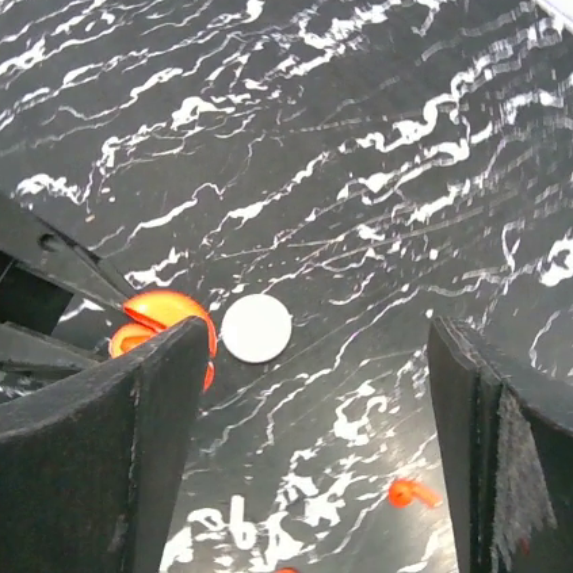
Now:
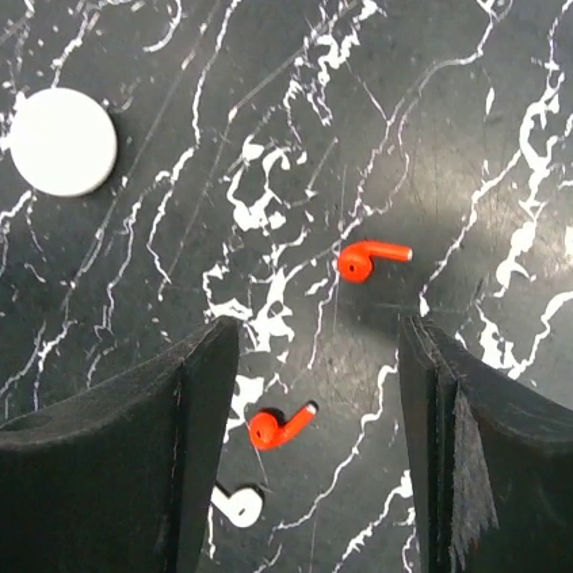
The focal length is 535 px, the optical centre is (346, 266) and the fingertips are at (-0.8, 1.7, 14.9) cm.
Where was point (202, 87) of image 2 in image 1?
[353, 338]
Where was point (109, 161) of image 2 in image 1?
[277, 352]
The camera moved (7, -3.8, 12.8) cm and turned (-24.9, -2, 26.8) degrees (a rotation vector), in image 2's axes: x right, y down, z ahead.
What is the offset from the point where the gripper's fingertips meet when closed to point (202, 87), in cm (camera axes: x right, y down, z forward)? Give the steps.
Same point in image 1: (353, 338)
Lens distortion: small
With the camera's turn undone = (353, 338) rotated by (24.9, 2, -26.8) degrees = (349, 93)
Shift in x = 349 - 202 = 147 px
Pixels from centre = 349 - 346 = 3 px
Depth = (focal length * move right - pixels from centre * move ahead) / shift = (535 * 7 - 3 * 12.8) / 147 = (3745 - 38.4) / 147 = 3706.6 / 147 = 25.2 cm
Right of the camera = (x - centre x) * depth / focal length = (202 - 346) * 25.2 / 535 = -6.8 cm
Down from the camera = (y - centre y) * depth / focal length = (87 - 266) * 25.2 / 535 = -8.4 cm
Offset = (right, down, depth) - fingertips = (-6.8, -8.4, 25.2) - (-0.8, 1.7, 14.9) = (-6.0, -10.1, 10.3) cm
If I closed now, would that point be between the fingertips? no
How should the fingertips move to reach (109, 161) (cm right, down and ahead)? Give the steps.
Same point in image 1: (277, 352)
Lens distortion: small
With the camera's turn undone = (277, 352) rotated by (24.9, 2, -26.8) degrees = (287, 142)
Shift in x = 287 - 109 = 178 px
Pixels from centre = 287 - 346 = -59 px
Depth = (focal length * move right - pixels from centre * move ahead) / shift = (535 * 7 - (-59) * 12.8) / 178 = (3745 - (-755.2)) / 178 = 4500.2 / 178 = 25.3 cm
Right of the camera = (x - centre x) * depth / focal length = (109 - 346) * 25.3 / 535 = -11.2 cm
Down from the camera = (y - centre y) * depth / focal length = (161 - 266) * 25.3 / 535 = -5.0 cm
Offset = (right, down, depth) - fingertips = (-11.2, -5.0, 25.3) - (-0.8, 1.7, 14.9) = (-10.4, -6.7, 10.4) cm
If I closed now, would that point be between the fingertips? no
